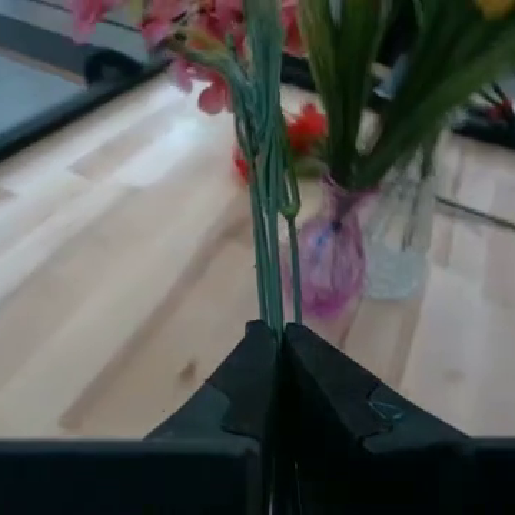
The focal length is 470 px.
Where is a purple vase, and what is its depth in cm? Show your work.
Location: (329, 236)
Edge pixels: (299, 246), (361, 249)
Size in the image = √((361 - 299)² + (249 - 246)²) = 62 px
Actual size ≈ 4.2 cm
Depth = focal length × actual size / size in the image = 470 × 4.2 / 62 = 31.8 cm
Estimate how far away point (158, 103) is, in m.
0.573
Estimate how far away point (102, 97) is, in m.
0.550
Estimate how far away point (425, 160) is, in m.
0.303
